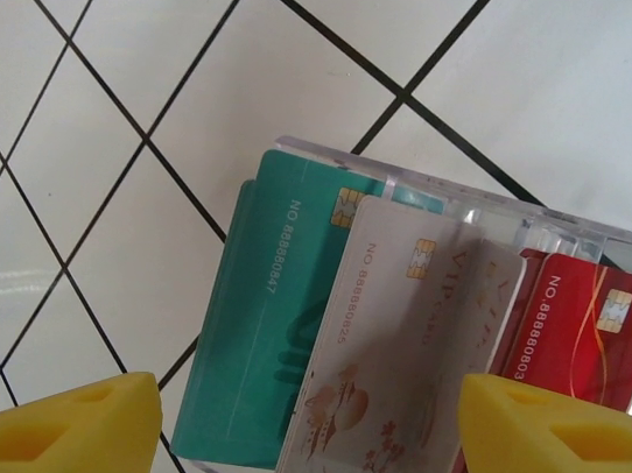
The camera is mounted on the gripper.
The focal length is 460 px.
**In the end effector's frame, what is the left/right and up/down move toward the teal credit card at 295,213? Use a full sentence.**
Along its own axes, the gripper should go toward the teal credit card at 295,213 by 0.3 cm left and 2.1 cm up.

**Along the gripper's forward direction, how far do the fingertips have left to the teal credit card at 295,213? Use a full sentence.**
The teal credit card at 295,213 lies ahead of the gripper tips, along the gripper axis, by 4.2 cm.

